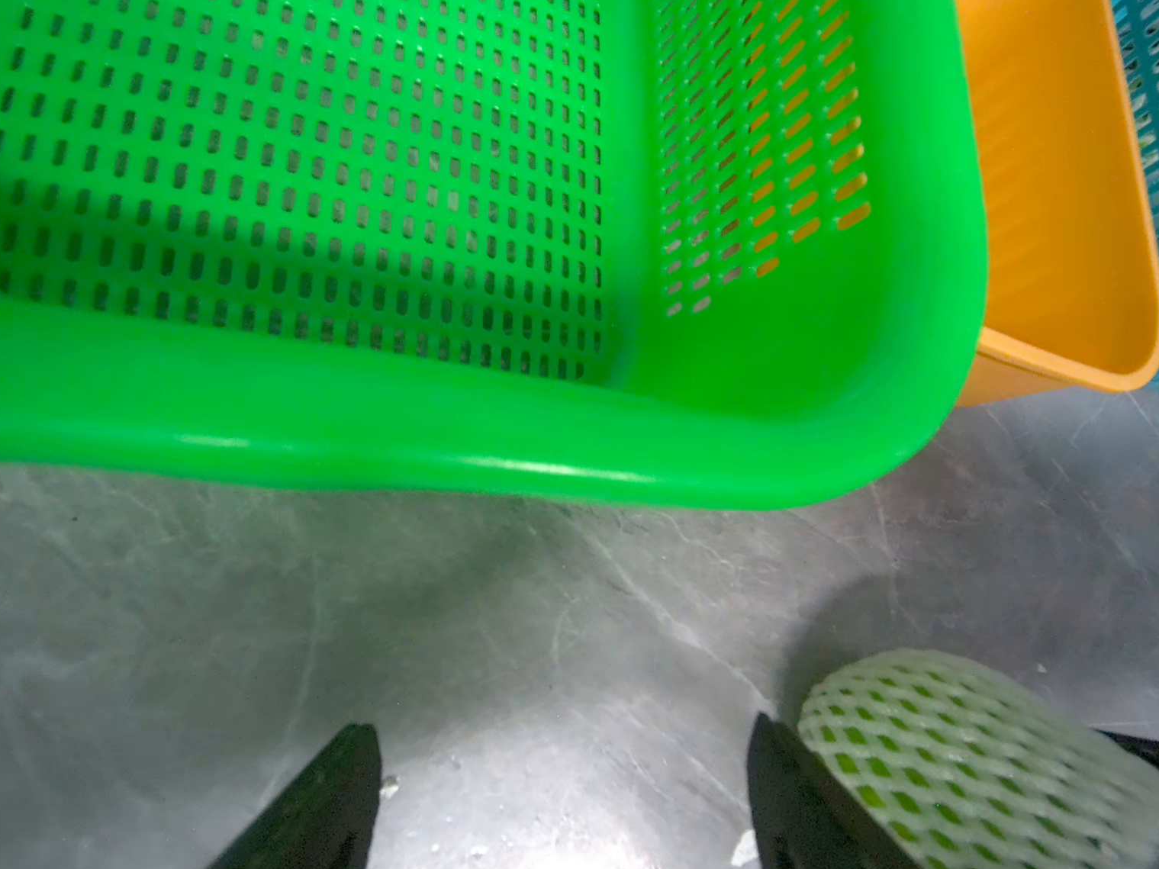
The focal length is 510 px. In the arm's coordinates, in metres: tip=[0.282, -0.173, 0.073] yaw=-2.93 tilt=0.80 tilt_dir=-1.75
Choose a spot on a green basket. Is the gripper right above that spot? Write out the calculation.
Green basket: pixel (423, 449)
Spot straight below the gripper: (501, 696)
Error right in the picture ≈ -0.033 m
Error up in the picture ≈ 0.042 m
Picture right, in the arm's axes = (cos(yaw), sin(yaw)) = (cos(-2.93), sin(-2.93)) = (-0.978, -0.210)
Picture up, in the arm's axes = (-sin(yaw), cos(yaw)) = (0.210, -0.978)
Move = error right · picture right + error up · picture up = -0.033 · (-0.978, -0.210) + 0.042 · (0.210, -0.978) = (0.041, -0.034) m
New position = tip + move = (0.282, -0.173) + (0.041, -0.034) = (0.323, -0.207) m
Distance to move = √(0.041² + (-0.034)²) = 0.053 m
Lined up (within 0.02 m)? 0.053 ≥ 0.02, so no
